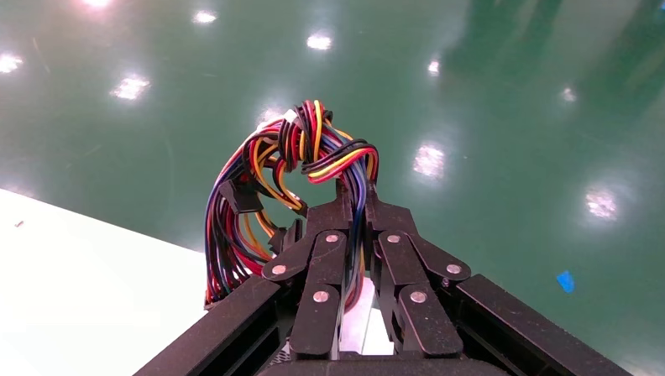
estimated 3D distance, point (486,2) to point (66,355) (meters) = 2.52
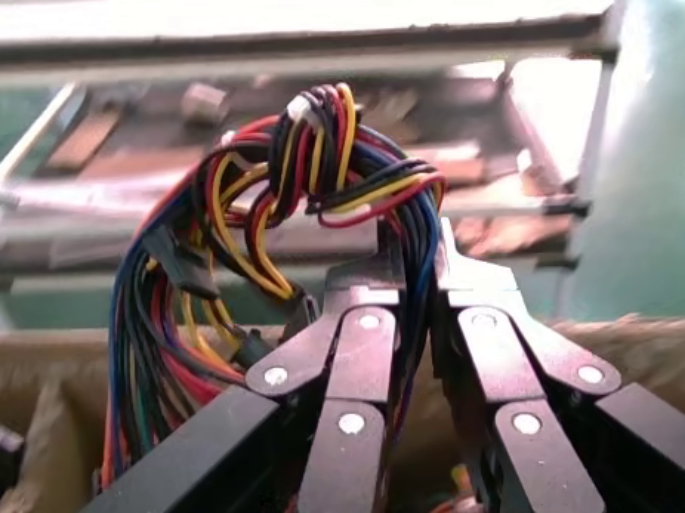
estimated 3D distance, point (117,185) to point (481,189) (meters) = 0.70
